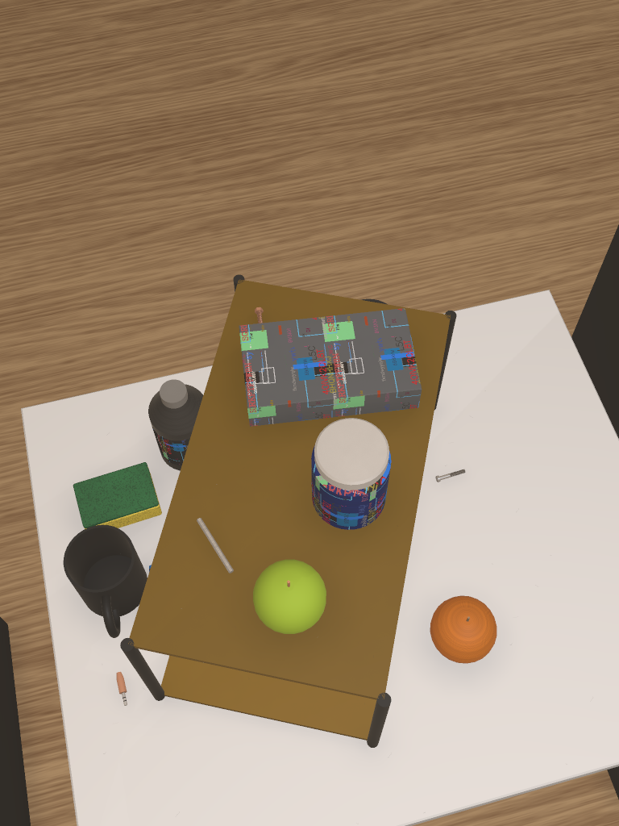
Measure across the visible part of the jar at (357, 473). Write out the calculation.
Real size ≈ 6.8 cm
Edges: (312, 473), (388, 473)
Size in pixels = 388 - 312 = 76 px
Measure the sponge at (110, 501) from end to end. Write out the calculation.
Real size ≈ 8.9 cm
Edges: (79, 511), (154, 488)
Size in pixels = √((154 - 79)² + (511 - 488)²) = 78 px
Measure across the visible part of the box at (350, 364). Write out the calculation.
Real size ≈ 17.0 cm
Edges: (244, 376), (414, 357)
Size in pixels = √((414 - 244)² + (376 - 357)²) = 171 px
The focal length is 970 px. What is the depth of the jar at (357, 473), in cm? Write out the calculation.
Depth = focal length × real size / size in pixels = 970 × 6.8 / 76 = 86.8 cm
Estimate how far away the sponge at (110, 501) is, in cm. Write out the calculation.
Depth = focal length × real size / size in pixels = 970 × 8.9 / 78 = 110.7 cm
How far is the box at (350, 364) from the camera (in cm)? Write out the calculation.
Depth = focal length × real size / size in pixels = 970 × 17.0 / 171 = 96.4 cm
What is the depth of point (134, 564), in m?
1.029
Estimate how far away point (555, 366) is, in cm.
124.3
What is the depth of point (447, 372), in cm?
124.0
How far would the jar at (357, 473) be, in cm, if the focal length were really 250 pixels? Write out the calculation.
Depth = focal length × real size / size in pixels = 250 × 6.8 / 76 = 22.4 cm
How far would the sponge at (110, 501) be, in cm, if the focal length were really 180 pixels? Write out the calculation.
Depth = focal length × real size / size in pixels = 180 × 8.9 / 78 = 20.5 cm
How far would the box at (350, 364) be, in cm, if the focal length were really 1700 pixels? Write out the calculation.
Depth = focal length × real size / size in pixels = 1700 × 17.0 / 171 = 169.0 cm
